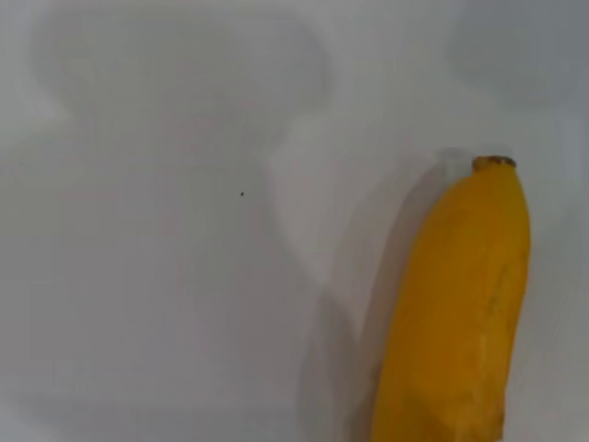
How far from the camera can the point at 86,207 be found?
10.01 inches

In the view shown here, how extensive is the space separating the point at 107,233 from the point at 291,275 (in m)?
0.087

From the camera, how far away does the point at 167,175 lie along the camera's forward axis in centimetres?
26.1

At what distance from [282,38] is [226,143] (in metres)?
0.059

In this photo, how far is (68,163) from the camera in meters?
0.254

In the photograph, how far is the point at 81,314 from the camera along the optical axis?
25.0cm

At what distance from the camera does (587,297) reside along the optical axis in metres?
0.296

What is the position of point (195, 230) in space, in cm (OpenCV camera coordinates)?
(-4.3, 0.3, 26.1)

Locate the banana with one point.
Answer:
(466, 303)

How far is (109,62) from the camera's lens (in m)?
0.261

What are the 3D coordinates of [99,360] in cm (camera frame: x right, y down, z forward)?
(-8.3, 6.1, 25.0)

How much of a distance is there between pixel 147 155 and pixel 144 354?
3.57 inches

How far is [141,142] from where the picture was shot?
26.0 cm

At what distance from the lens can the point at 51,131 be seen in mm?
255

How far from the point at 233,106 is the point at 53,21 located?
89 mm
